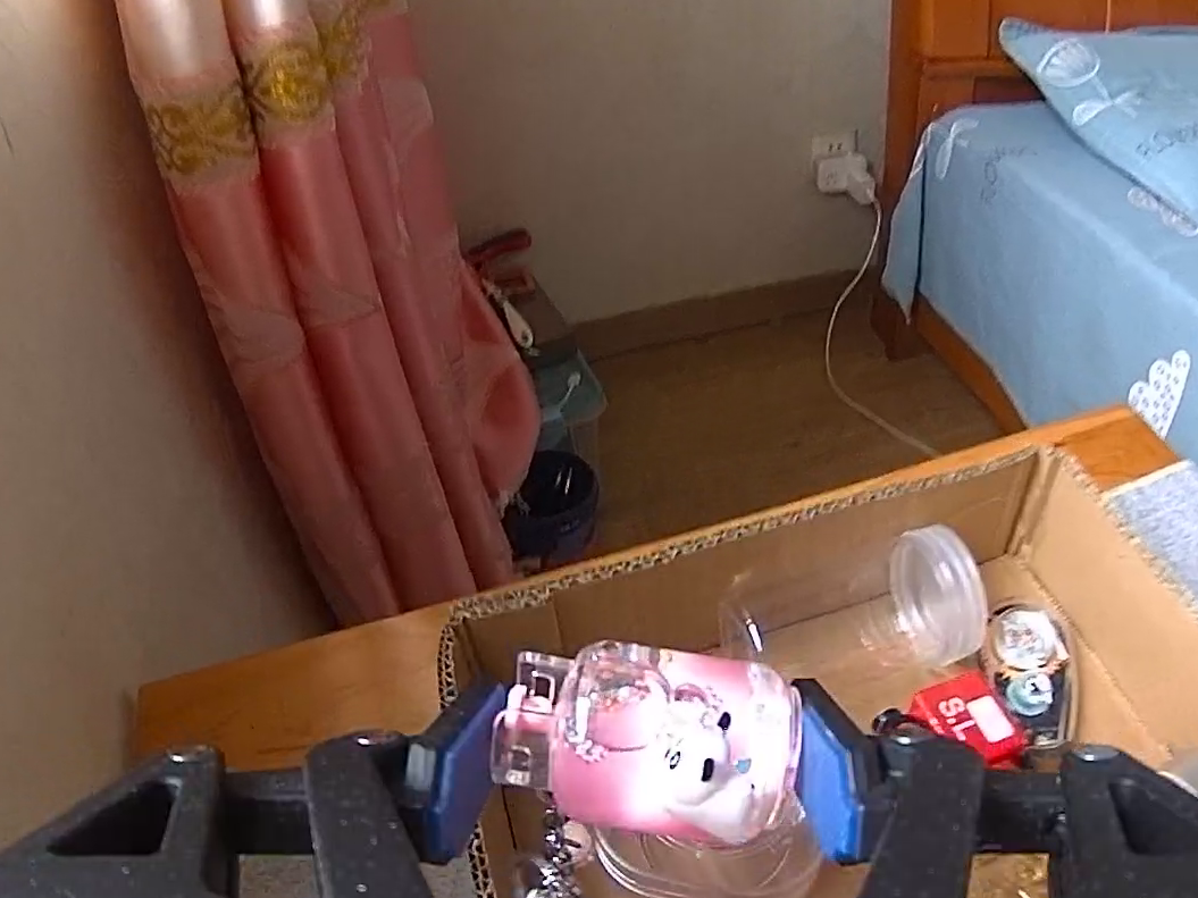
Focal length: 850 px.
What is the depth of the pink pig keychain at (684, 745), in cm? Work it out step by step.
Physical size: about 4.8 cm
Edges: (499, 715), (795, 764)
Size in the image = sqrt((795 - 499)^2 + (764 - 715)^2) = 300 px
Depth = focal length * physical size / size in the image = 850 * 4.8 / 300 = 13.6 cm
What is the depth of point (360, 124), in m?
0.550
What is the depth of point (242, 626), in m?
0.536
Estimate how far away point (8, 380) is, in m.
0.289
